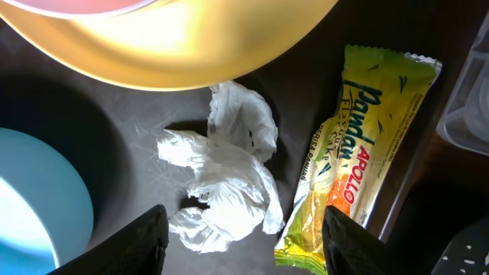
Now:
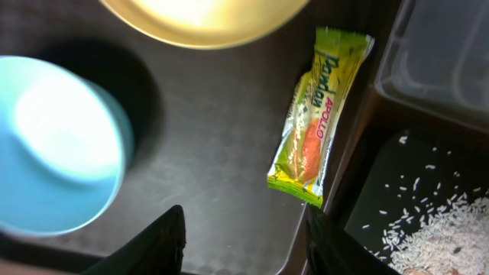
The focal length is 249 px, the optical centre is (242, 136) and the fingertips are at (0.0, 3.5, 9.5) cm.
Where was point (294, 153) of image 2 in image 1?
[312, 220]
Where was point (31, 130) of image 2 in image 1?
out of view
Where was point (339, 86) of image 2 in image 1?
[381, 135]
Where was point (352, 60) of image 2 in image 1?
[406, 101]
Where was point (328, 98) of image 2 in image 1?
[362, 148]
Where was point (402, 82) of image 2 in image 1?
[481, 125]
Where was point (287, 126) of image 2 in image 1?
[301, 190]
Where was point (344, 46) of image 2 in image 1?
[390, 74]
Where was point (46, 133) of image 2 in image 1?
out of view
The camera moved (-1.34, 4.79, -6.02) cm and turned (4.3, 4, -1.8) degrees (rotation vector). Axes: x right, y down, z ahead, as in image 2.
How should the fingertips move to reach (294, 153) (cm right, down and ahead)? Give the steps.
Same point in image 1: (312, 220)
Lens distortion: small
With the camera's turn undone = (312, 220) rotated by (-4.3, -4, 1.8) degrees = (292, 242)
Parallax in y = 242 − 153 = 89 px
Pixels from centre = 242 − 136 = 106 px
Depth = (focal length × move down − pixels from centre × move ahead) / parallax = (249 × 4.79 − 106 × (-6.02)) / 89 = (1192.71 − (-638.12)) / 89 = 1830.83 / 89 = 20.6 cm
Right of the camera = (x − centre x) × depth / focal length = (294 − 242) × 20.6 / 249 = 4.3 cm
Down from the camera = (y − centre y) × depth / focal length = (153 − 136) × 20.6 / 249 = 1.4 cm
From the fingertips = (right, down, depth) − fingertips = (4.3, 1.4, 20.6) − (0.0, 3.5, 9.5) = (4.3, -2.1, 11.1) cm
If I closed now, would that point be between the fingertips? no
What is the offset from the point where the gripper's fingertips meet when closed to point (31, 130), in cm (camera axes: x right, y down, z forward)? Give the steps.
Same point in image 1: out of view, so can't triangulate
Depth ≈ 20.2 cm
Right of the camera ≈ -17.3 cm
Down from the camera ≈ -0.5 cm
From the fingertips = (right, down, depth) − fingertips = (-17.3, -0.5, 20.2) − (0.0, 3.5, 9.5) = (-17.3, -4.0, 10.7) cm
If I closed now, would that point be between the fingertips? no
